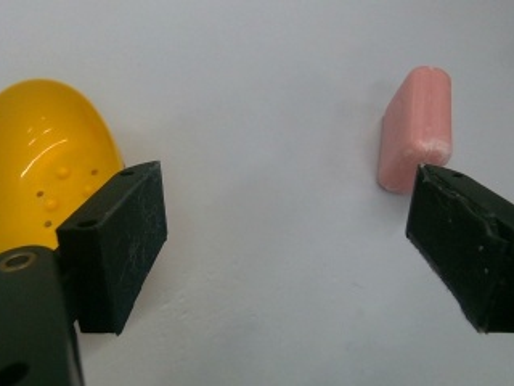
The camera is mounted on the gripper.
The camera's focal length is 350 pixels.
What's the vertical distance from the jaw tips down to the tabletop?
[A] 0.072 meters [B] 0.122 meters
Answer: B
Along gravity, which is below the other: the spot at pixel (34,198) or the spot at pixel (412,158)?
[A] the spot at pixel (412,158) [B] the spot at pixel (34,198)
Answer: B
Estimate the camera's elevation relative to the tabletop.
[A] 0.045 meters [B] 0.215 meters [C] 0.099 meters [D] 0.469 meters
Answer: B
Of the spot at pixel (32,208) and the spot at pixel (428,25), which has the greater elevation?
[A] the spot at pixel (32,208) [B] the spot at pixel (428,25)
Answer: A
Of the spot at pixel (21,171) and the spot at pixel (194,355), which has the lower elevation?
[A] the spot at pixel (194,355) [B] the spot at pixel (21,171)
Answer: A
